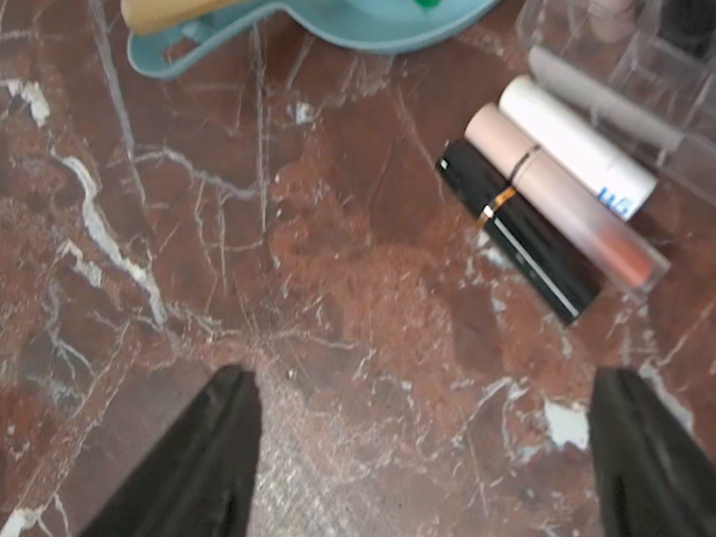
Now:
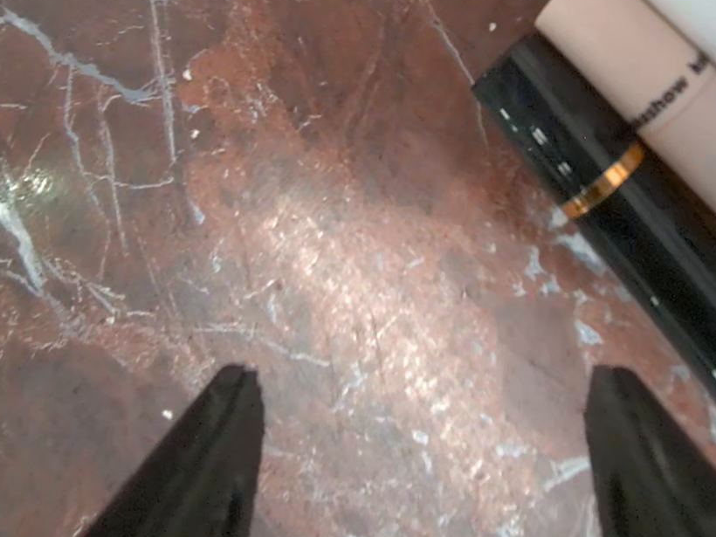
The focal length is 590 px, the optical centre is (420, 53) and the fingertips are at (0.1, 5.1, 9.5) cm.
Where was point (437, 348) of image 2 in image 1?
[417, 326]
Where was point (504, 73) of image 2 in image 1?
[448, 161]
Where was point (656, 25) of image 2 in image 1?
[516, 131]
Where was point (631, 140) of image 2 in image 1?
[509, 187]
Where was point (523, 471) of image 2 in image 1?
[467, 396]
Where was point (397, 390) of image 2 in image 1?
[394, 357]
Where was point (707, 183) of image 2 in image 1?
[542, 203]
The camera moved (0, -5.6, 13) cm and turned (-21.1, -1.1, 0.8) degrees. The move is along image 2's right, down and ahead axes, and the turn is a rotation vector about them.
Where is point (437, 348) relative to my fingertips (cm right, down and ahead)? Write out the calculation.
Match in image 1: (417, 326)
Lens distortion: small
With the camera's turn undone = (417, 326) rotated by (21.1, 1.1, -0.8) degrees = (430, 91)
Shift in y = 91 - 348 = -257 px
Pixels from centre = 91 - 53 = 38 px
Depth = (focal length · move down - pixels from centre · move ahead) / shift = (590 · (-5.6) - 38 · 13) / (-257) = (-3304 - 494) / (-257) = -3798 / (-257) = 14.8 cm
Right of the camera ≈ 0.4 cm
Down from the camera ≈ 6.9 cm
From the fingertips = (right, down, depth) - fingertips = (0.4, 6.9, 14.8) - (0.1, 5.1, 9.5) = (0.3, 1.8, 5.3) cm
Between the fingers? no
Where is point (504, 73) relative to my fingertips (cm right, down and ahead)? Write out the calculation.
Match in image 1: (448, 161)
Lens distortion: small, but non-square pixels can throw off triangulation
Depth ≈ 12.1 cm
Right of the camera = (x - centre x) · depth / focal length = (504 - 420) · 12.1 / 590 = 1.7 cm
Down from the camera = (y - centre y) · depth / focal length = (73 - 53) · 12.1 / 590 = 0.4 cm
From the fingertips = (right, down, depth) - fingertips = (1.7, 0.4, 12.1) - (0.1, 5.1, 9.5) = (1.6, -4.7, 2.6) cm
Between the fingers? no
